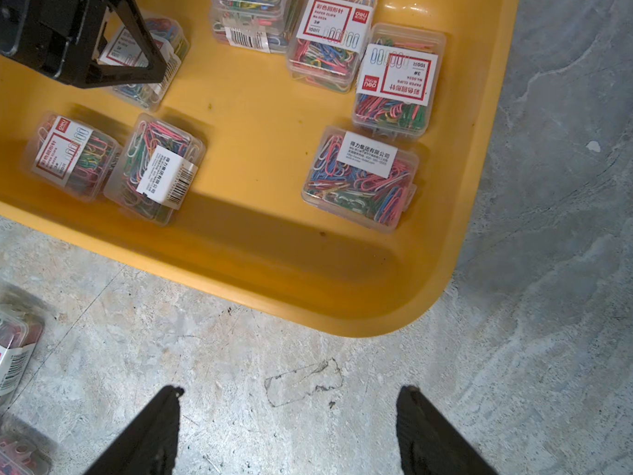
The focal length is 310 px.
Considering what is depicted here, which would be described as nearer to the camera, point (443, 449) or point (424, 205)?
point (443, 449)

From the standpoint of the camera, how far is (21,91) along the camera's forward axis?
0.239 meters

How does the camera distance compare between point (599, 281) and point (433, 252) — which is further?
point (599, 281)

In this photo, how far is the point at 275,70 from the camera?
0.249 metres

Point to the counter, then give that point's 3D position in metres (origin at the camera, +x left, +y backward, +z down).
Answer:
(576,289), at (-0.170, -0.228, 0.032)

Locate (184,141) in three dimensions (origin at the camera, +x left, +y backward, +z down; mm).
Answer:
(98, -220, -67)

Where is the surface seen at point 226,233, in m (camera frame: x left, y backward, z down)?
(0.071, -0.237, -0.003)

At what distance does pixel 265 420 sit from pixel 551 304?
0.682ft

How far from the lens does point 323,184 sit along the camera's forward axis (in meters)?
0.217

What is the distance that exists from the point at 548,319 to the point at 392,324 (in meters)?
0.135

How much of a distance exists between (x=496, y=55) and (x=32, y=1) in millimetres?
234

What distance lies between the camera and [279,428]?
22.2 cm

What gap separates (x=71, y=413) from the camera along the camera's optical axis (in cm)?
22.7

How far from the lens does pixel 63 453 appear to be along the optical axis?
22.4 cm

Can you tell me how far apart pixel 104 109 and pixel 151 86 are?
5.7cm

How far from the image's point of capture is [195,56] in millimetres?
252

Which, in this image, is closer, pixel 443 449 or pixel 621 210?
pixel 443 449

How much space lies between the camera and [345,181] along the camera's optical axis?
214 millimetres
